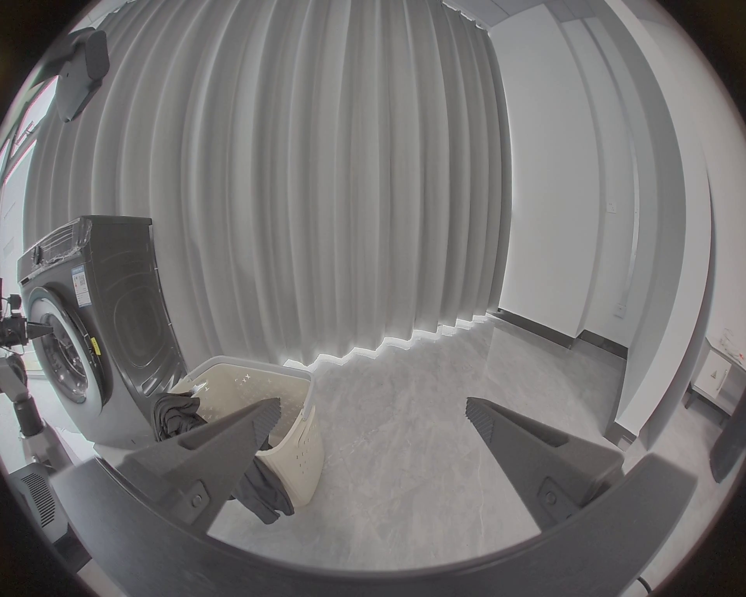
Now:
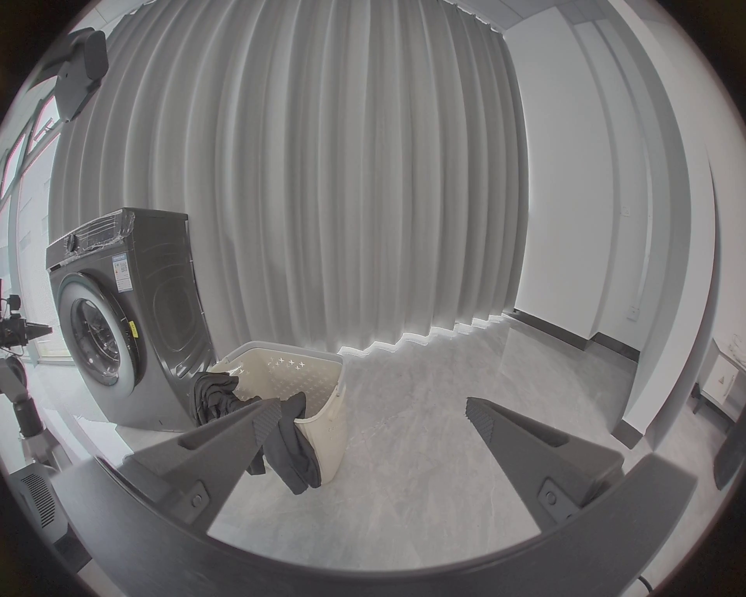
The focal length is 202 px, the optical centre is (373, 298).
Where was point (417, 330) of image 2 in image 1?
[398, 334]
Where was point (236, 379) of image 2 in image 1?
[197, 401]
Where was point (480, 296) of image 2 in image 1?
[463, 297]
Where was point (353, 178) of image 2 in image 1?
[326, 175]
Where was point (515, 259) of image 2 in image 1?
[498, 258]
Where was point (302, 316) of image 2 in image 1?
[275, 324]
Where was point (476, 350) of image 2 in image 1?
[460, 353]
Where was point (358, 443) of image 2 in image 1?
[336, 461]
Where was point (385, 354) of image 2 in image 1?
[365, 361]
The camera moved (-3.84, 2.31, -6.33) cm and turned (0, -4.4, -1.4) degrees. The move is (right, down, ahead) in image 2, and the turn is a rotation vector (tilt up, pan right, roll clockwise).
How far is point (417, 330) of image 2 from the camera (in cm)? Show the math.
Match in image 1: (398, 334)
Lens distortion: small
With the camera's turn undone = (398, 334) rotated by (0, 4.4, 1.4) degrees = (413, 335)
Shift in y = 335 − 330 = 5 px, too small to triangulate
Depth by eye ≈ 132.8 cm
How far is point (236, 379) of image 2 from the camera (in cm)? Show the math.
Match in image 1: (197, 401)
Lens distortion: too large to triangulate
Depth by eye ≈ 45.6 cm
